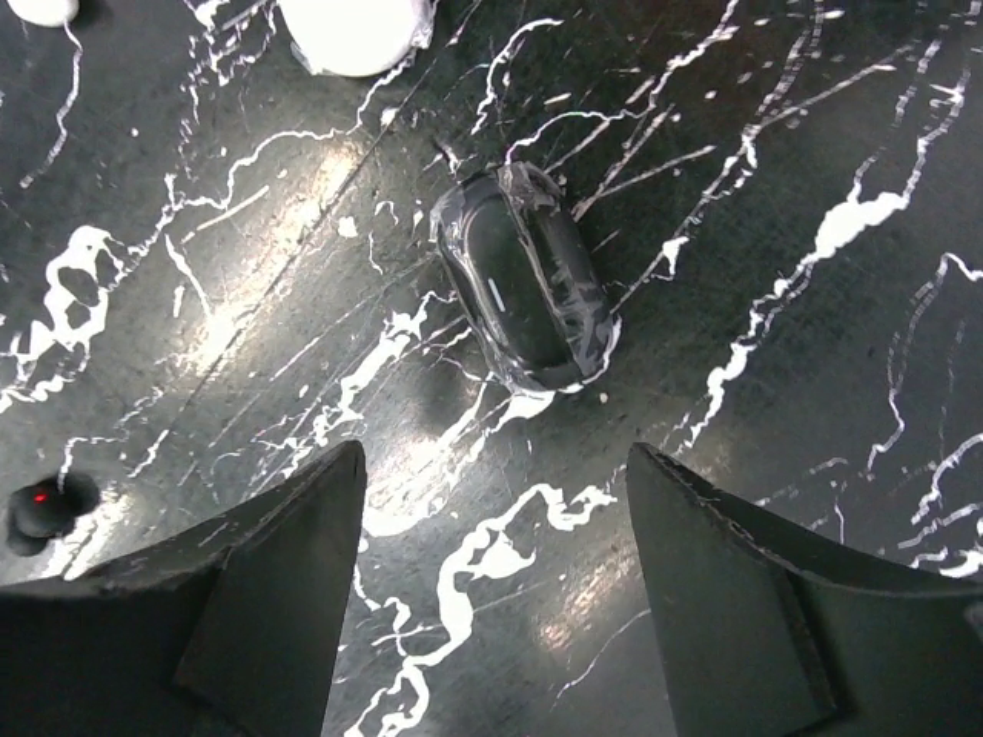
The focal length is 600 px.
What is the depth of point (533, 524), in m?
0.209
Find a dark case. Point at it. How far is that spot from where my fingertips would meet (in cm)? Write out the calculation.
Where the fingertips would meet: pixel (490, 453), depth ≈ 14.9 cm
Dark case: pixel (526, 295), depth ≈ 16.7 cm
Forward = object depth − fingertip depth = 16.7 − 14.9 = 1.8 cm
Right of the fingertips ≈ 1.0 cm
Down from the fingertips ≈ -4.1 cm
Distance = √(forward² + right² + down²) = √(1.8² + 1.0² + (-4.1)²) = 4.6 cm
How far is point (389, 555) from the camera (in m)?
0.216
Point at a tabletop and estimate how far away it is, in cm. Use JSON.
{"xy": [799, 384], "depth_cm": 19.1}
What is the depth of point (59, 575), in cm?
23.0
